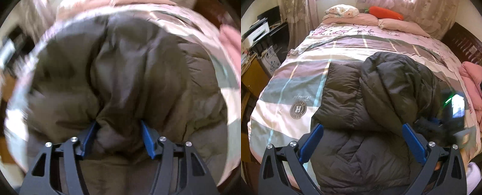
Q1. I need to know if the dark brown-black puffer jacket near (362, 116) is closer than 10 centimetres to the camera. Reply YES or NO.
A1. NO.

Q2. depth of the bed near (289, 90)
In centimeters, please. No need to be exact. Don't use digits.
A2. Thirty-five centimetres.

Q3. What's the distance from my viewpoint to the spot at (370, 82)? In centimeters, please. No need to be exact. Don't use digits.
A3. Twenty-six centimetres.

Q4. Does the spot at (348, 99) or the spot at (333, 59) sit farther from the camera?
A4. The spot at (333, 59).

